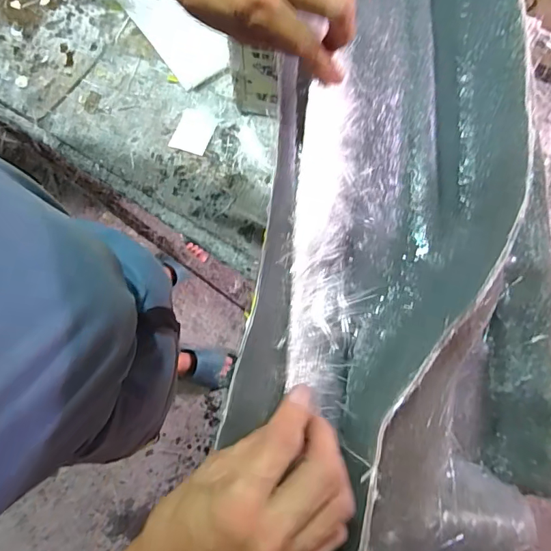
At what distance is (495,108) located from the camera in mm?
405

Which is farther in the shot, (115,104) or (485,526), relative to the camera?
(115,104)

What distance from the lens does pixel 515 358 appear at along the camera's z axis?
1.682 feet

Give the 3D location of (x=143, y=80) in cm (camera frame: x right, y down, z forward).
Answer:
(-22.0, -32.6, 70.5)

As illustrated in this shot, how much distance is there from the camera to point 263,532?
230 mm

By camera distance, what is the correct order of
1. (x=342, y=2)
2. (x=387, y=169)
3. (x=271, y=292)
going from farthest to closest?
(x=387, y=169)
(x=271, y=292)
(x=342, y=2)

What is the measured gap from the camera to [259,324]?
1.114 ft

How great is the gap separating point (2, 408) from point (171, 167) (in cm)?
48.7

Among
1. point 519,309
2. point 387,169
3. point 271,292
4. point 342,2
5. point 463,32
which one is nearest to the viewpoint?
point 342,2

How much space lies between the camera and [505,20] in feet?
1.332

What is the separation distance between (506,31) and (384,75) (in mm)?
121

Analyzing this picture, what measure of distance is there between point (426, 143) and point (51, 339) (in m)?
0.350

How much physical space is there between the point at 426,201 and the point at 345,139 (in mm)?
111

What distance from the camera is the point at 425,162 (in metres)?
0.400

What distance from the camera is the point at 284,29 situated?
0.267 metres

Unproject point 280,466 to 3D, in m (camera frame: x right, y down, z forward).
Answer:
(0.002, 0.096, 0.242)

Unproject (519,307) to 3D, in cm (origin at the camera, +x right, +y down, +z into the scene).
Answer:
(26.9, 3.2, 51.3)

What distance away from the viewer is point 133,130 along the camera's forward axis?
69.1 centimetres

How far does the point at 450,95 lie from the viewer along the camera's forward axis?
0.437 meters

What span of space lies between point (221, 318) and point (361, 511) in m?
1.087

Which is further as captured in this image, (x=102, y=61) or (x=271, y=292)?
(x=102, y=61)

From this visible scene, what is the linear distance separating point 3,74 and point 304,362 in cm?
72.0

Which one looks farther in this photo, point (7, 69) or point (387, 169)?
point (7, 69)
